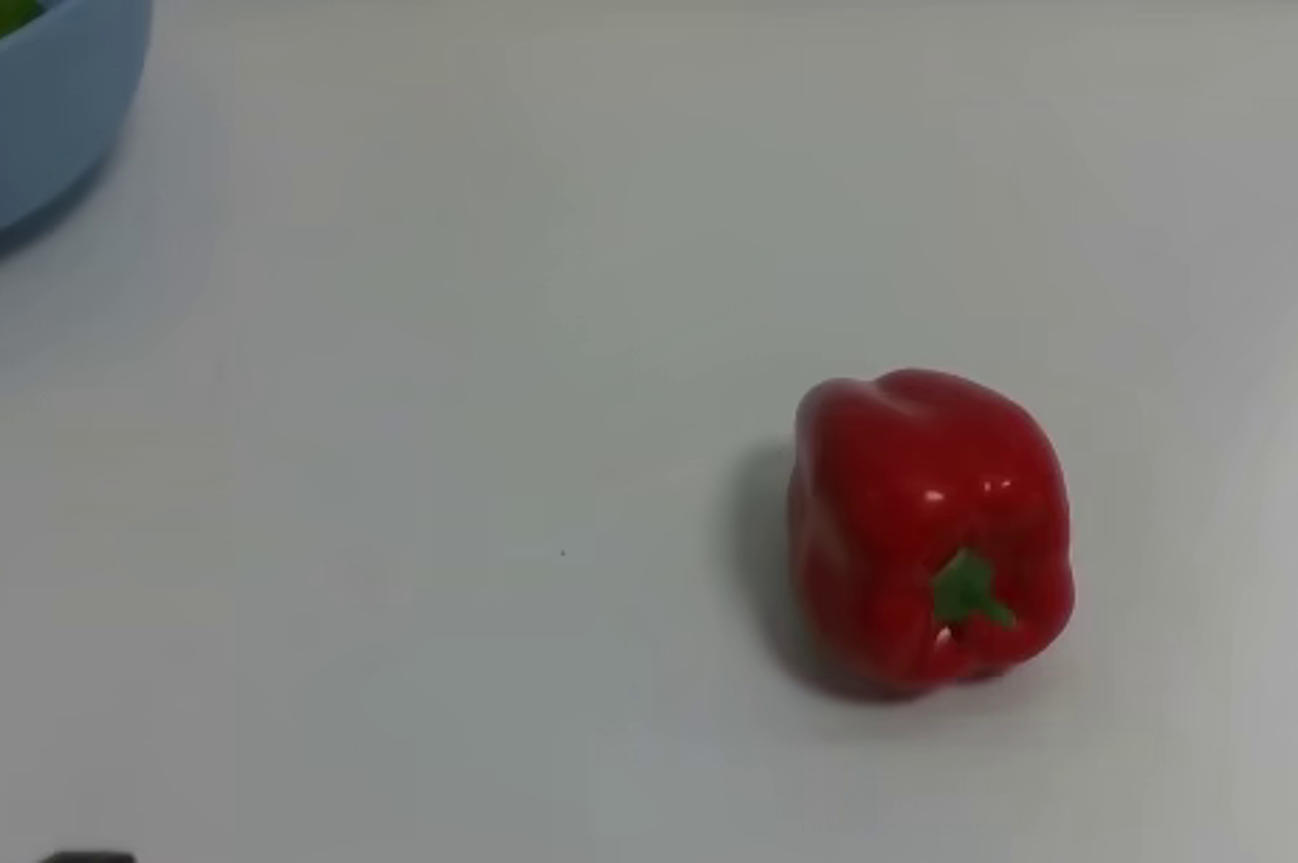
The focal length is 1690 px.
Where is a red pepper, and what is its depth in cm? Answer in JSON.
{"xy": [929, 514], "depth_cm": 41.9}
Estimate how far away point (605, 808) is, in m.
0.431
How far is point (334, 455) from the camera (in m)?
0.503
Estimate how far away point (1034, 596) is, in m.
0.437
